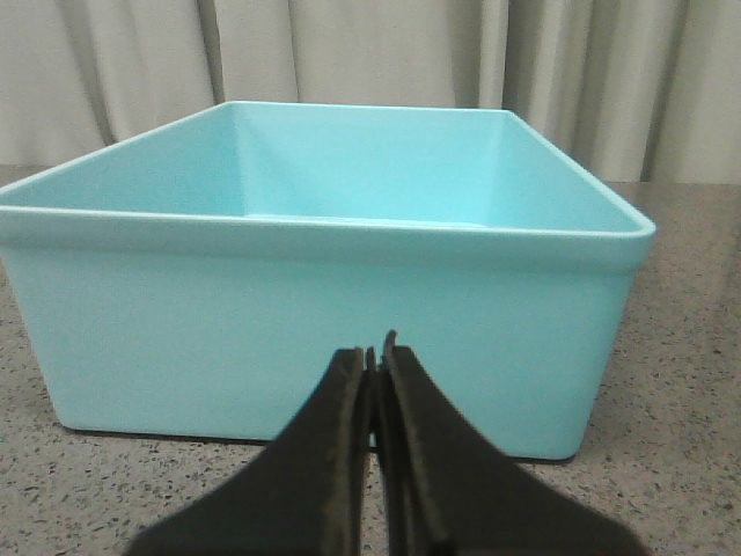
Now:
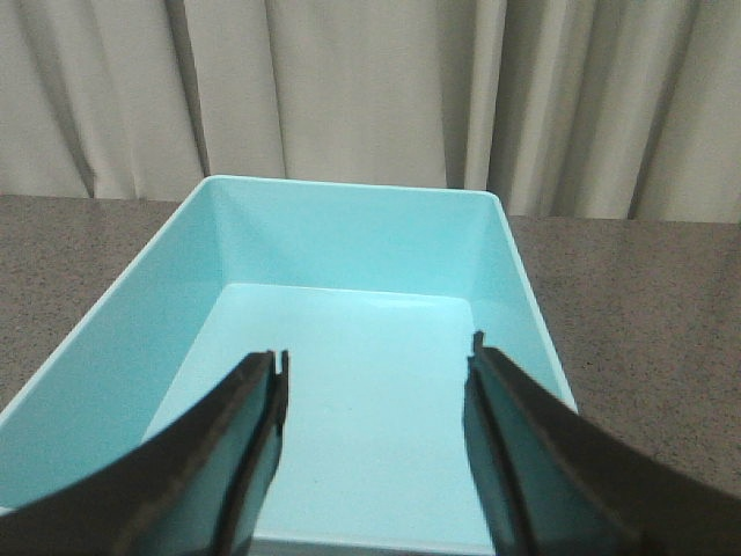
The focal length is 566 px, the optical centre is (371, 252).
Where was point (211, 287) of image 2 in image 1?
[232, 209]
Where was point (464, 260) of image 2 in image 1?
[481, 181]
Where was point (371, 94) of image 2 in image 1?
[384, 57]
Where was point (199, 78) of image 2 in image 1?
[222, 41]
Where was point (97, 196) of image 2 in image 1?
hidden
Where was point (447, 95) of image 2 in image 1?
[457, 59]
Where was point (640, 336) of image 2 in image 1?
[663, 249]
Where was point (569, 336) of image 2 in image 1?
hidden
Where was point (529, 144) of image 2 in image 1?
[539, 106]
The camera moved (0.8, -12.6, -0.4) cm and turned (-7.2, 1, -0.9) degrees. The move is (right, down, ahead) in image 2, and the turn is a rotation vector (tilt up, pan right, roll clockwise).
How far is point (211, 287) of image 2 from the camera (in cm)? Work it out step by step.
In image 1: (232, 209)
Lens distortion: small
Corrected for the turn = (232, 209) rotated by (7.2, -1, 0.9) degrees = (220, 134)
Shift in y = 134 - 287 = -153 px
Pixels from centre = 134 - 252 = -118 px
Depth = (focal length * move down - pixels from centre * move ahead) / shift = (566 * (-12.6) - (-118) * (-0.4)) / (-153) = (-7131.6 - 47.2) / (-153) = -7178.8 / (-153) = 46.9 cm
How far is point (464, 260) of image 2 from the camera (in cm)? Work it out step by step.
In image 1: (481, 181)
Lens distortion: small
Corrected for the turn = (481, 181) rotated by (7.2, -1, 0.9) degrees = (475, 109)
Shift in y = 109 - 260 = -151 px
Pixels from centre = 109 - 252 = -143 px
Depth = (focal length * move down - pixels from centre * move ahead) / shift = (566 * (-12.6) - (-143) * (-0.4)) / (-151) = (-7131.6 - 57.2) / (-151) = -7188.8 / (-151) = 47.6 cm
